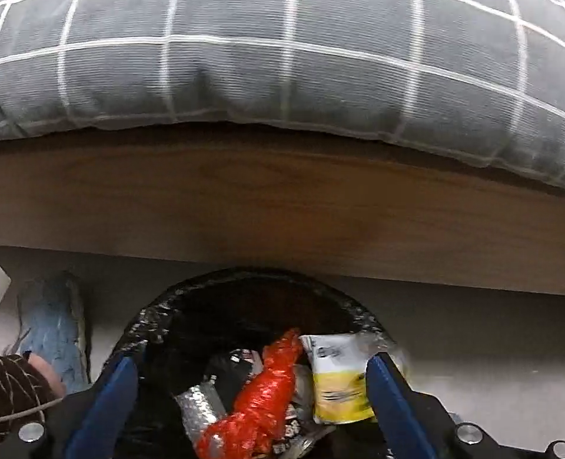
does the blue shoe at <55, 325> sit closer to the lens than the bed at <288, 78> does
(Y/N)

N

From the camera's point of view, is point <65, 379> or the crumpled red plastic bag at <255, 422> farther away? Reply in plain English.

Out of the crumpled red plastic bag at <255, 422> and point <65, 379>, the one further from the camera is point <65, 379>.

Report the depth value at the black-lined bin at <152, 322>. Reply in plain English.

From where the picture was taken, the black-lined bin at <152, 322> is about 305 mm away.

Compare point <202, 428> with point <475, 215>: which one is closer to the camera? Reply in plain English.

Comparing how far point <202, 428> and point <475, 215> are from the camera, the nearer is point <475, 215>.

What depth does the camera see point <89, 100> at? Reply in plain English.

In this image, the depth of point <89, 100> is roughly 136 mm.

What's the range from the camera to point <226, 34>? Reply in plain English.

The distance between the camera and point <226, 34> comes out to 125 mm.

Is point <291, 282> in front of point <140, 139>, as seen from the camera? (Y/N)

N

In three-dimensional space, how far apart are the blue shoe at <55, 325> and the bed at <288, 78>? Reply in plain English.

As the crow flies, the blue shoe at <55, 325> to the bed at <288, 78> is 541 mm.

